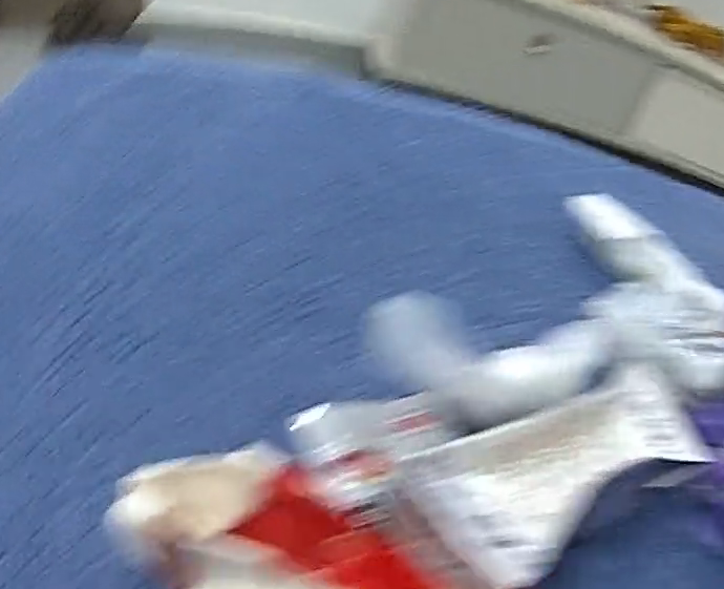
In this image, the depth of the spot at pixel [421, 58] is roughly 138 cm.
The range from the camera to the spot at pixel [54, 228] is 29 cm.
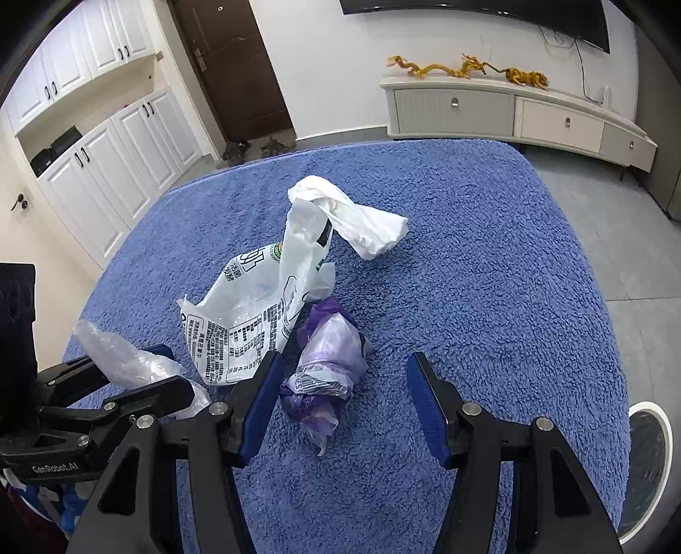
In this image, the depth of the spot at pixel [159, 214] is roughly 34 cm.
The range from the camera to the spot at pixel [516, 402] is 10 cm.
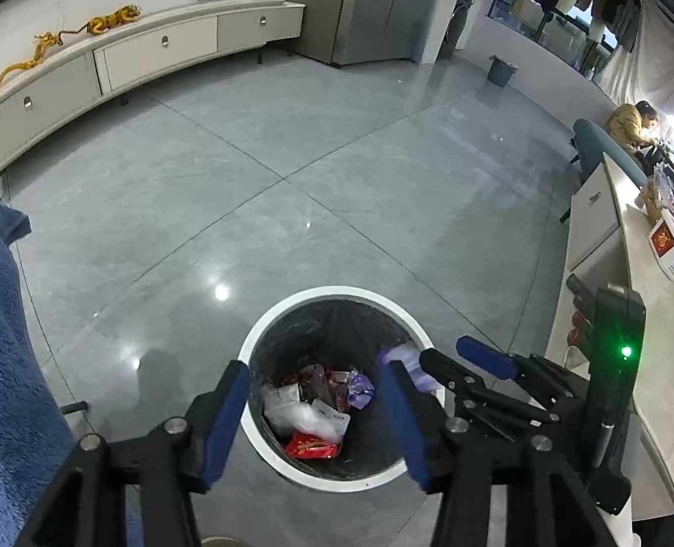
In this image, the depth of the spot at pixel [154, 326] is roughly 55 cm.
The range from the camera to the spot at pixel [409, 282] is 74 cm.
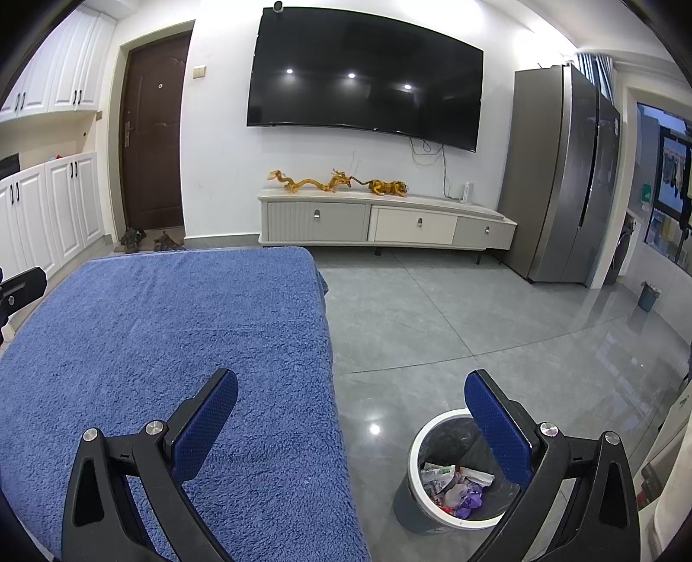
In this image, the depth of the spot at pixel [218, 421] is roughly 9 cm.
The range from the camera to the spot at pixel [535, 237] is 156 cm.
